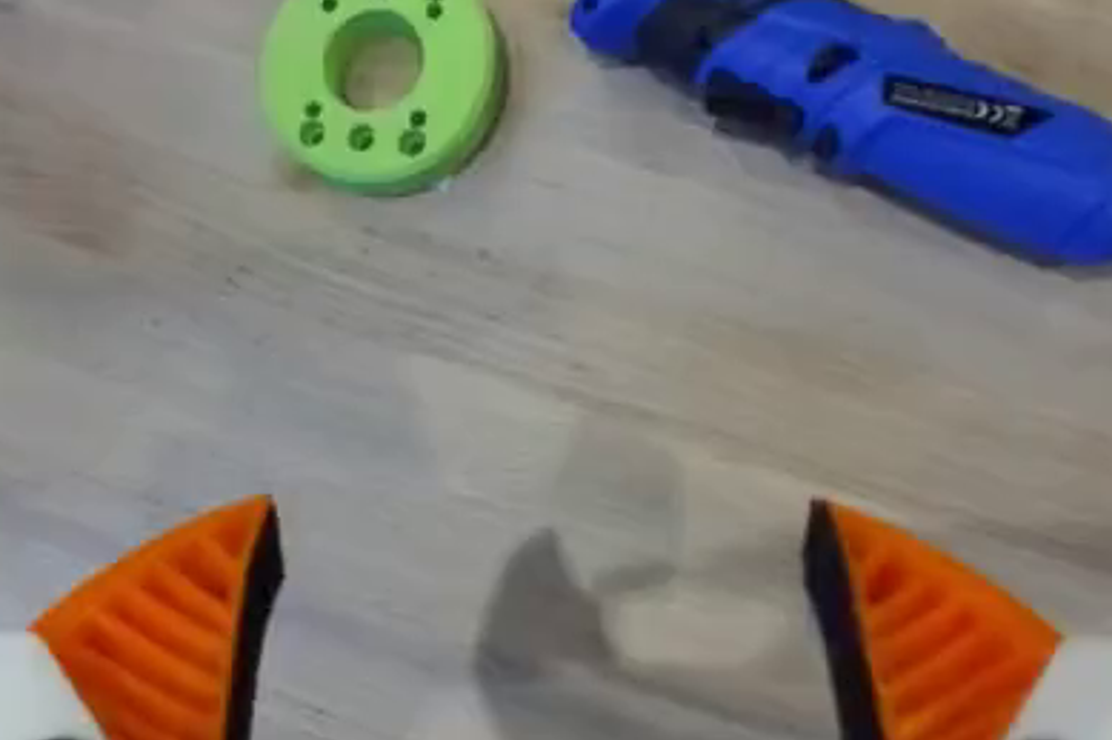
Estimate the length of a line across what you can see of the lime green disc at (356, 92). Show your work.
Real span ≈ 8.8 cm
Opposite edges: (264, 92), (501, 92)
Span in the image = 501 − 264 = 237 px
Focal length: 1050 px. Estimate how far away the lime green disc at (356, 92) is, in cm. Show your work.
Depth = focal length × real span ÷ span in the image = 1050 × 8.8 ÷ 237 = 39.0 cm
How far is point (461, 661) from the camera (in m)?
0.38
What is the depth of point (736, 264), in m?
0.38
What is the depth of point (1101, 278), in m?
0.36
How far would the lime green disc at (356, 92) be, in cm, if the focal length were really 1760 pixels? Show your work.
Depth = focal length × real span ÷ span in the image = 1760 × 8.8 ÷ 237 = 65.4 cm
